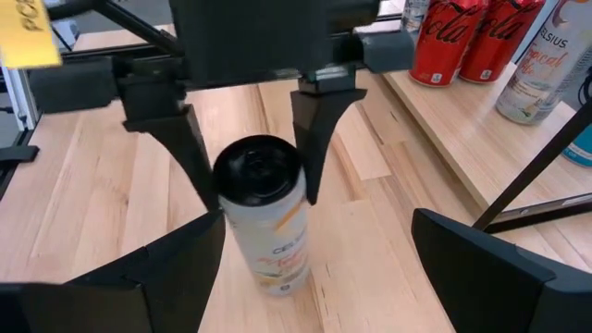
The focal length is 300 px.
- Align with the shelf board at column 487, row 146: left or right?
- right
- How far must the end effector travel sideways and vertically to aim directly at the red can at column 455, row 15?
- right 17.4 cm, up 10.0 cm
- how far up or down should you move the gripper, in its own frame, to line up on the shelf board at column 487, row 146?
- down 4.2 cm
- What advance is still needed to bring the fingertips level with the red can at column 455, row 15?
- 28.1 cm
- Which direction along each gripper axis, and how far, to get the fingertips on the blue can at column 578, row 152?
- right 29.3 cm, down 4.0 cm, forward 20.6 cm
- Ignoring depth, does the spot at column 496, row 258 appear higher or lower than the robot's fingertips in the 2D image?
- lower
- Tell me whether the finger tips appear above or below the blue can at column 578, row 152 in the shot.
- below
